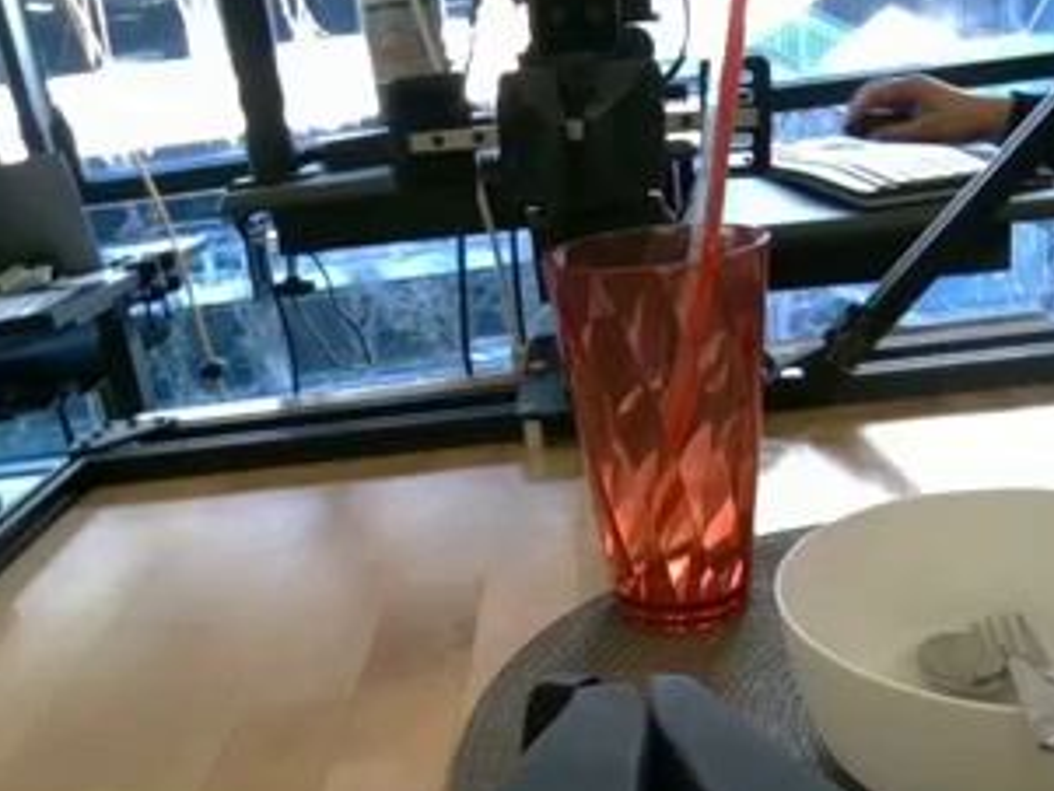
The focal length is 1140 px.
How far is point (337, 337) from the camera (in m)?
2.92
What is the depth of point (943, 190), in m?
0.95
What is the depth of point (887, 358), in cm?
74.5
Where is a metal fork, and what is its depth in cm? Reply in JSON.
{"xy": [1006, 635], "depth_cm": 41.4}
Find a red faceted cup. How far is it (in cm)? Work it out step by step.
Location: (674, 442)
Endpoints: (658, 229), (658, 628)
Apparent size = 628 − 229 = 399 px
True size ≈ 16.9 cm
Distance = focal length × true size ÷ apparent size = 1140 × 16.9 ÷ 399 = 48.3 cm
